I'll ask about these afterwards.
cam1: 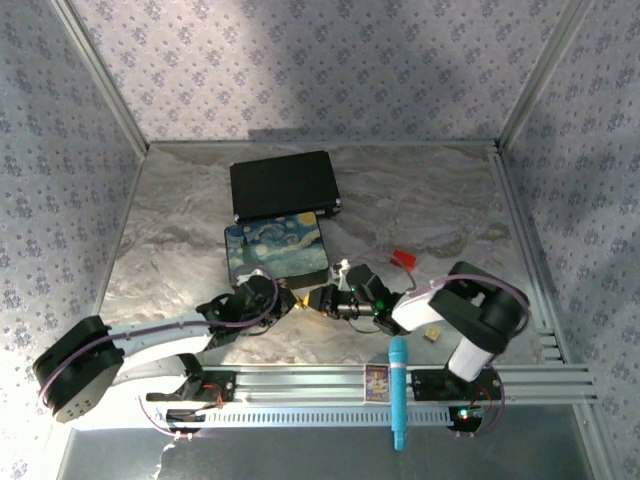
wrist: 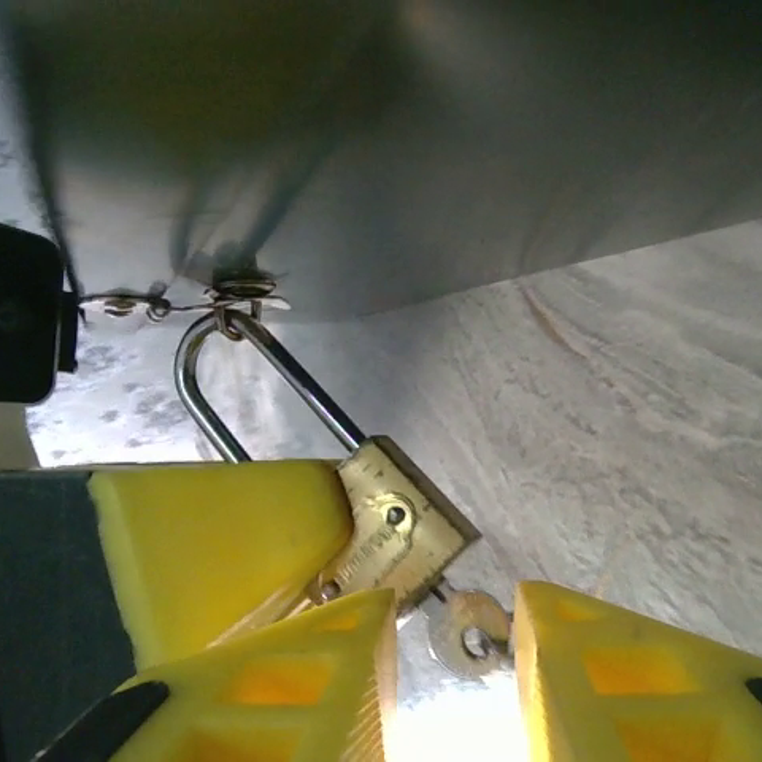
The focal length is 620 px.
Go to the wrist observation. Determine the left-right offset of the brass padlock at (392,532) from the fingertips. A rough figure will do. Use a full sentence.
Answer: The left/right gap between the gripper fingers and the brass padlock at (392,532) measures 0.01 meters to the left.
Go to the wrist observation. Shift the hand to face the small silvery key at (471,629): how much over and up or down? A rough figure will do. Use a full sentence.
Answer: You point straight at the small silvery key at (471,629) after moving 0.00 meters to the right and 0.01 meters down.
